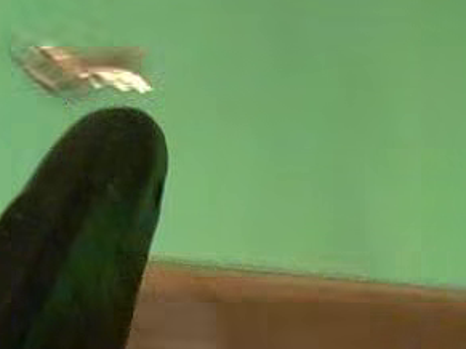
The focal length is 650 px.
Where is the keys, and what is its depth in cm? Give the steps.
Location: (84, 66)
Edge pixels: (23, 69), (140, 69)
Apparent size = 140 - 23 = 117 px
Real size ≈ 5.1 cm
Distance from the camera = focal length × real size / apparent size = 650 × 5.1 / 117 = 28.3 cm
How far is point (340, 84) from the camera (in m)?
0.313
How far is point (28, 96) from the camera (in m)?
0.288
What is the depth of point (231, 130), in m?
0.288
